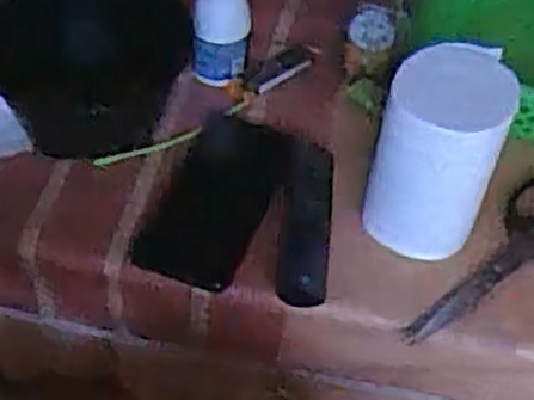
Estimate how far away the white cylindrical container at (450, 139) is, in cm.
61.9
